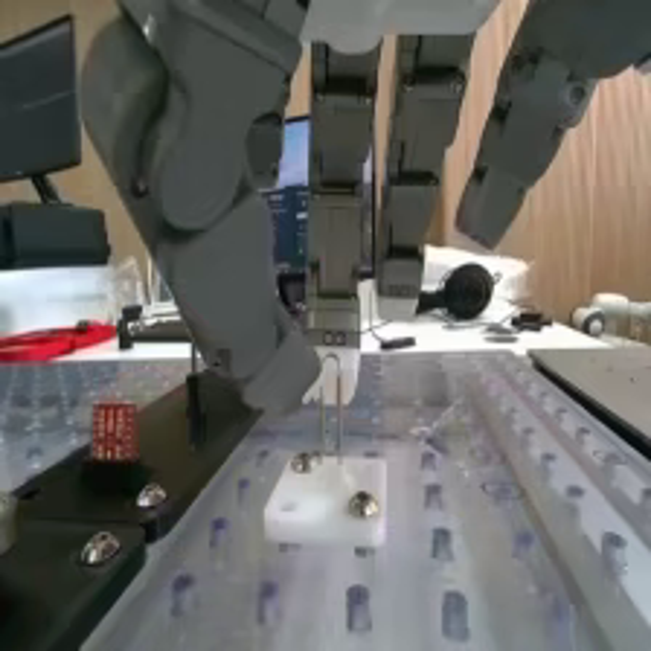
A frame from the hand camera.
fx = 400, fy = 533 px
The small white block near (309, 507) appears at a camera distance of 5.1 in.
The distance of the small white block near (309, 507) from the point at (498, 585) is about 2.3 in.
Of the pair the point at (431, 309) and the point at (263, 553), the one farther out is the point at (431, 309).
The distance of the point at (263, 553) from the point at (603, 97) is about 111.8 in.
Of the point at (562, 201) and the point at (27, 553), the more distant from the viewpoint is the point at (562, 201).
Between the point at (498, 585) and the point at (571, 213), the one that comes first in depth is the point at (498, 585).
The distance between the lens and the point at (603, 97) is 88.5 in.
